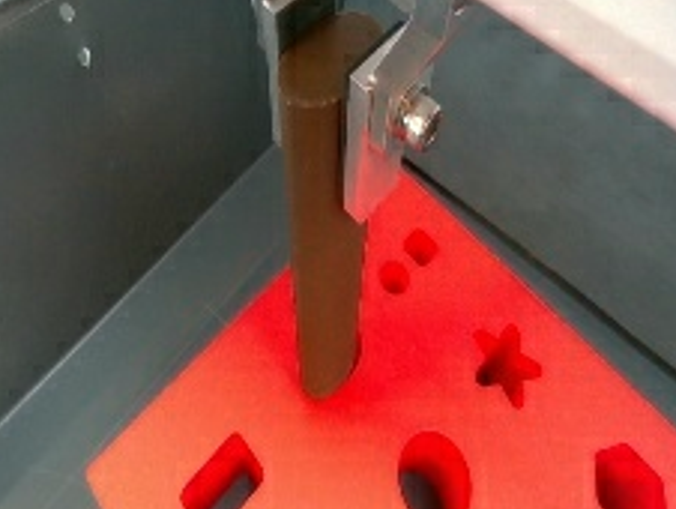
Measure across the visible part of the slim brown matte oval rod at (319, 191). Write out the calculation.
Actual size ≈ 14.1 cm
Opposite edges: (306, 390), (331, 19)
Size in the image = √((331 − 306)² + (390 − 19)²) = 372 px
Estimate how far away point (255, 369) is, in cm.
24.6
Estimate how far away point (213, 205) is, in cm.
35.8
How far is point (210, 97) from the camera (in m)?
0.330
